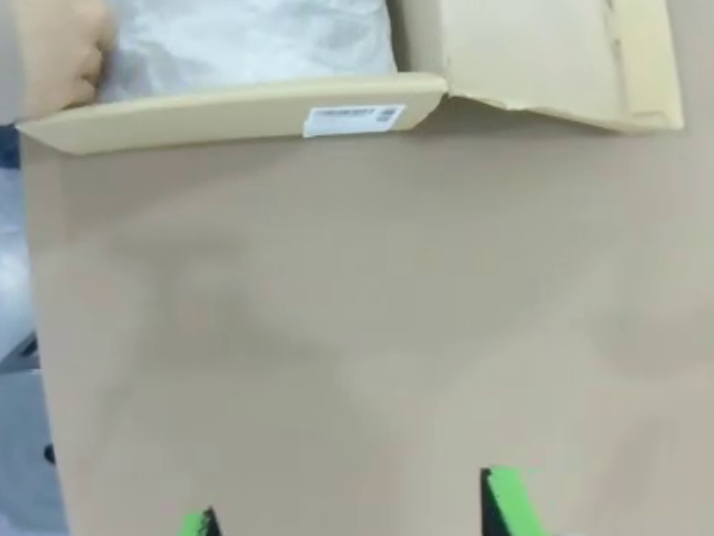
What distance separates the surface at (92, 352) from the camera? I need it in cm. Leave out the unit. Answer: 40
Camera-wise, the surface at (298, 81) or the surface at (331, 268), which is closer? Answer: surface at (298, 81)
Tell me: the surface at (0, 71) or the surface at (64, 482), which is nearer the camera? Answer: surface at (0, 71)
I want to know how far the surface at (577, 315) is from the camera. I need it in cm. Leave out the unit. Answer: 45
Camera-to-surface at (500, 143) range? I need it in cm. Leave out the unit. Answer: 44
